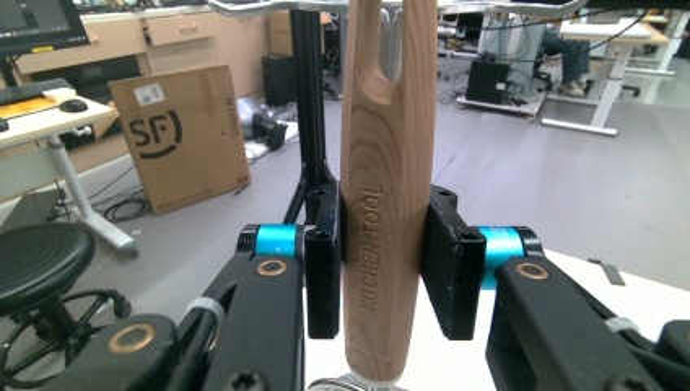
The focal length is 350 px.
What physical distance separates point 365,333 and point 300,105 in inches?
50.93

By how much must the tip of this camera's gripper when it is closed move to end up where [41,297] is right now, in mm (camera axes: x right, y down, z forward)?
(-721, 231, 706)

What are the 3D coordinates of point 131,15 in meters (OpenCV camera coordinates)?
(-1.327, -1.114, 2.168)

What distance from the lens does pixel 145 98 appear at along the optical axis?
151.0cm

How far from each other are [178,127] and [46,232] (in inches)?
31.78

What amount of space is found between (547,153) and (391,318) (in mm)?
2628

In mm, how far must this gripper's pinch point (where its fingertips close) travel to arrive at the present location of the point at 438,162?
2232

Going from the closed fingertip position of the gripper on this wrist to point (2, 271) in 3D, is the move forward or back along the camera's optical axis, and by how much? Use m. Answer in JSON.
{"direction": "forward", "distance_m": 0.724}

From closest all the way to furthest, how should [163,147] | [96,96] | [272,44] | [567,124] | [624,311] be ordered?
[624,311], [163,147], [96,96], [567,124], [272,44]

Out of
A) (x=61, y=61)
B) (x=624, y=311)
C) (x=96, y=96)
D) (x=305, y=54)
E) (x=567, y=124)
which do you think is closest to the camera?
(x=624, y=311)

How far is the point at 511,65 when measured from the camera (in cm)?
292.0

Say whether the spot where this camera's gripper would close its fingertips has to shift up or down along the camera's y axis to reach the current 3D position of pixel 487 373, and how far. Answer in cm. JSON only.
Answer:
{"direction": "down", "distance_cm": 20.2}

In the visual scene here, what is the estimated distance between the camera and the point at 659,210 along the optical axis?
1.793 metres

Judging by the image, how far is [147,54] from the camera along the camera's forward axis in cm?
227.4

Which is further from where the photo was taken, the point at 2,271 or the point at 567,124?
the point at 567,124

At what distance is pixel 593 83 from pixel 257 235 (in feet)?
13.727

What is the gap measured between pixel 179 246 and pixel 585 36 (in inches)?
110.87

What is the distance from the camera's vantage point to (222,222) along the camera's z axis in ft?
5.663

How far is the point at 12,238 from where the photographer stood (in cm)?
92.7

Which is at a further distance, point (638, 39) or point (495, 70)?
point (495, 70)

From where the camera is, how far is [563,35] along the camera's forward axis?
8.054 feet

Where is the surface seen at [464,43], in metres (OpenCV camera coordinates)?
(1.498, -1.911, 4.414)

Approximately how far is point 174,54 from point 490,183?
7.325ft

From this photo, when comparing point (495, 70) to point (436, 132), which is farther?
point (495, 70)

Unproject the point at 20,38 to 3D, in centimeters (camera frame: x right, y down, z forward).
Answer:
(-116.2, -56.2, 125.8)

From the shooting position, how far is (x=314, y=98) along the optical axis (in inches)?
51.73

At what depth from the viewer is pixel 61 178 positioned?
1.520m
